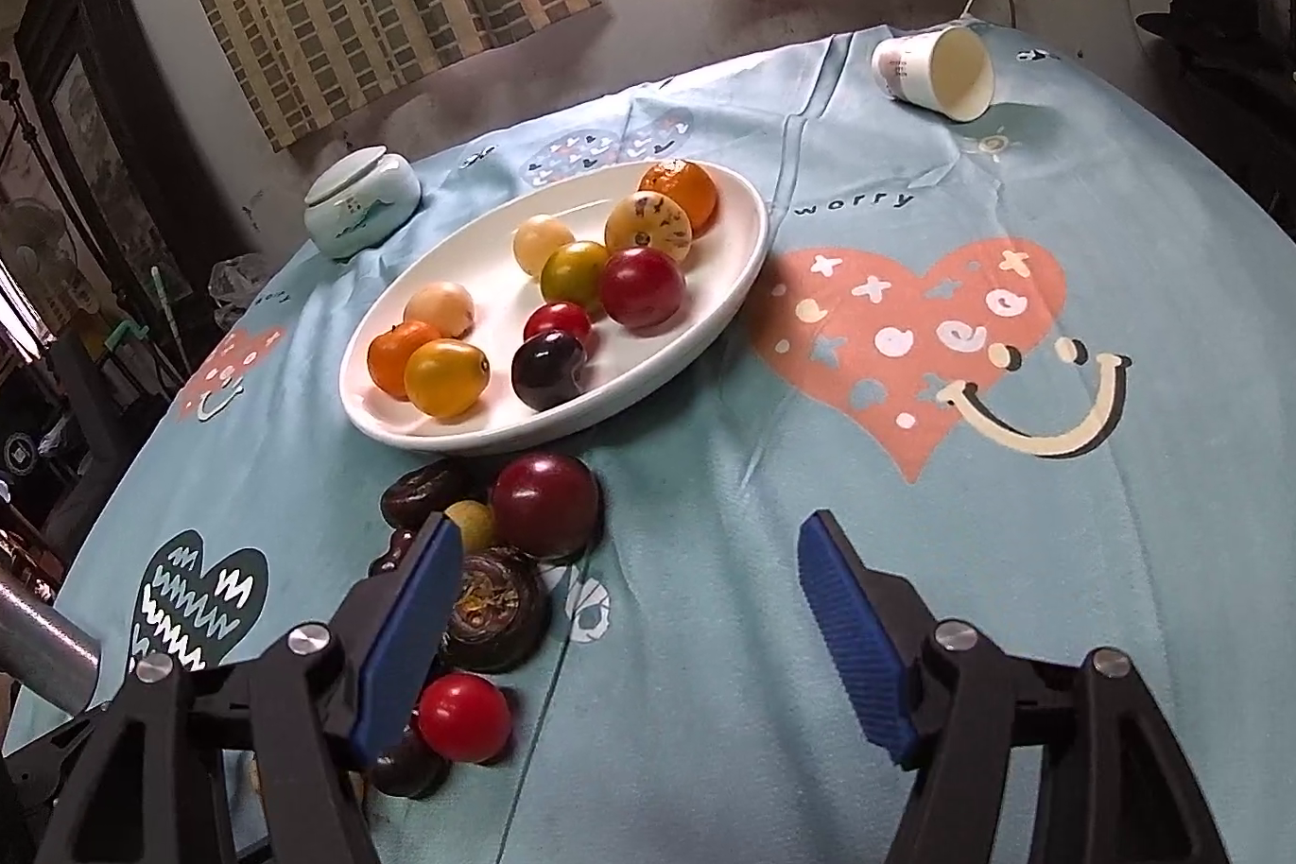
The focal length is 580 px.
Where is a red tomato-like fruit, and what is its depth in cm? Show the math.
Pixel: (544, 498)
Edge pixels: (491, 505), (598, 505)
Size in the image = 598 - 491 = 107 px
Actual size ≈ 3.9 cm
Distance = focal length × actual size / size in the image = 580 × 3.9 / 107 = 21.1 cm
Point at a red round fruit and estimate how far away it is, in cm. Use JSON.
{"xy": [460, 712], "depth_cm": 14.9}
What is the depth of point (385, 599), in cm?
8.4
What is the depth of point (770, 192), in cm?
35.7
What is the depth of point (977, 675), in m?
0.062
